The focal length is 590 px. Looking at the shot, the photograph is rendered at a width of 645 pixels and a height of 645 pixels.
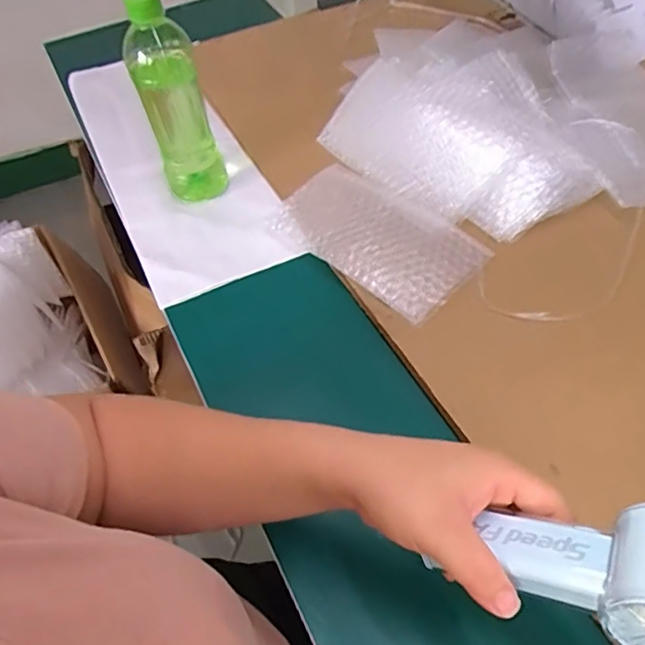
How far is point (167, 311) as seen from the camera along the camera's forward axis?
1.917ft

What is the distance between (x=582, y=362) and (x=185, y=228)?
0.431m

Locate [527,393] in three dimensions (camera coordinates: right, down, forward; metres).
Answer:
(0.186, 0.064, 0.522)

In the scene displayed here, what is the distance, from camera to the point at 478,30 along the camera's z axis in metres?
0.795

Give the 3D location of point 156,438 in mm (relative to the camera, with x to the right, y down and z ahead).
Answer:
(-109, 77, 390)

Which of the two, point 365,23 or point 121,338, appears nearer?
point 365,23

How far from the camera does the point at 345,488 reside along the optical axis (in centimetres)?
33.8

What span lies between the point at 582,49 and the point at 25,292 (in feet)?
2.596

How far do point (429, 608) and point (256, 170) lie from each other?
1.644 ft

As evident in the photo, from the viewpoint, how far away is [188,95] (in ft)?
1.877

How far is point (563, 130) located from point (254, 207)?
34.2 cm

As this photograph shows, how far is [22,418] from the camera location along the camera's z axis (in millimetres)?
325

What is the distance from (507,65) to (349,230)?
28.4 cm

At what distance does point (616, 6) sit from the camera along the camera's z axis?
76.8 cm

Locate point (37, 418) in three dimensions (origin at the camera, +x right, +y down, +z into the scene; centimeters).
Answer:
(-16.0, 5.4, 33.6)

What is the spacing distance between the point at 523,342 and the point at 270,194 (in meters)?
0.321

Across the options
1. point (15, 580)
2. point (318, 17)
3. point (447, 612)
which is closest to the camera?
point (15, 580)

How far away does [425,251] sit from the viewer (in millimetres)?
567

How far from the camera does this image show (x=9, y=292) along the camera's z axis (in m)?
0.808

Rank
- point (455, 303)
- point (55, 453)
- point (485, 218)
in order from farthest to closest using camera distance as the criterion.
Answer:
point (485, 218), point (455, 303), point (55, 453)

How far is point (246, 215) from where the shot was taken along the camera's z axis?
64.9 cm

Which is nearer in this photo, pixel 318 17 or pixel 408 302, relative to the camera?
pixel 408 302

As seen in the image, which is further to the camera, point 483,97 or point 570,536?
point 483,97
